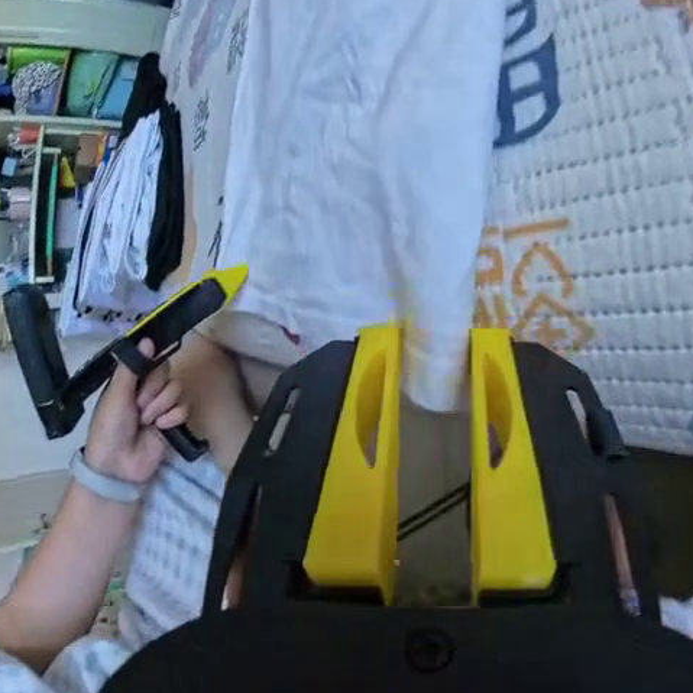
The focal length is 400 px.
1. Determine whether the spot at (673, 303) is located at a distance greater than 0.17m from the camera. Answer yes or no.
no
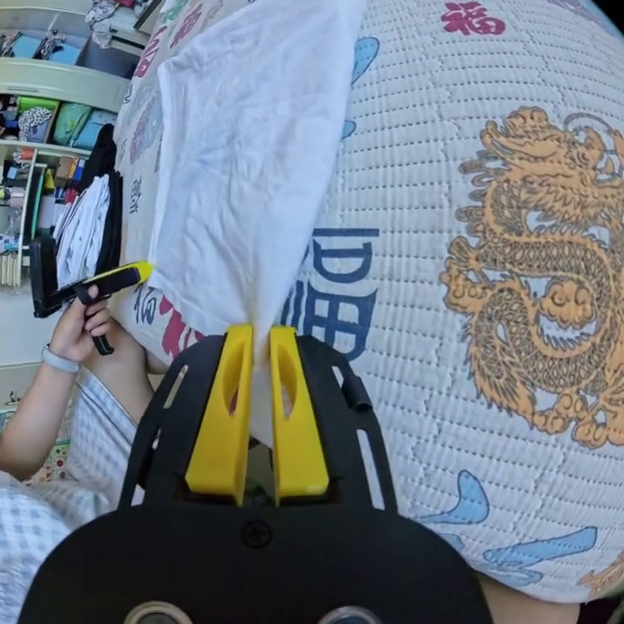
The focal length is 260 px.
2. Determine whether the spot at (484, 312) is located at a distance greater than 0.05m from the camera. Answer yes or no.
yes
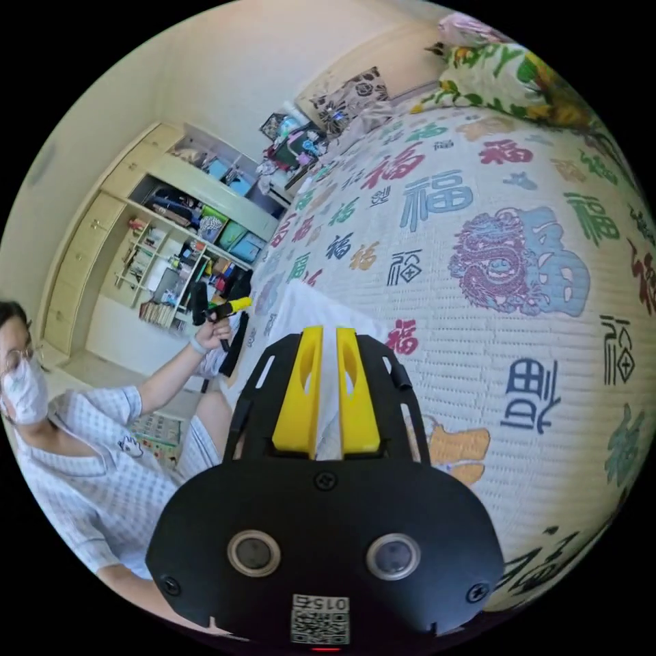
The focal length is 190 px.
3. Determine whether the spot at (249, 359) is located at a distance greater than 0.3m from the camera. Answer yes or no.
yes
